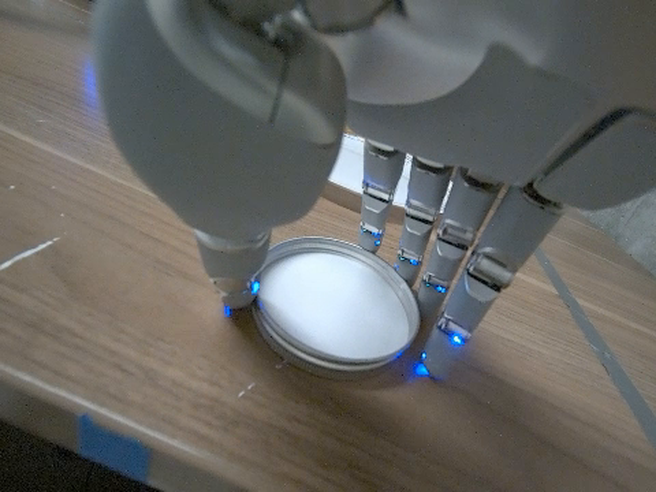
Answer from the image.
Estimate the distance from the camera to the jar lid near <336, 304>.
147 millimetres
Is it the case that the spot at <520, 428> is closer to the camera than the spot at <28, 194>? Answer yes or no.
Yes
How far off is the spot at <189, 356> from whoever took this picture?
125 millimetres
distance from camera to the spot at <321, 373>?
128 millimetres
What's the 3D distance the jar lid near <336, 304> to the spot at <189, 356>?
61 millimetres
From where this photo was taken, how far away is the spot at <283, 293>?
146 millimetres
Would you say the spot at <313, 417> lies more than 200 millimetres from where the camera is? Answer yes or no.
No
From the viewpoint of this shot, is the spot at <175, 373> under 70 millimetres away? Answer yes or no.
No
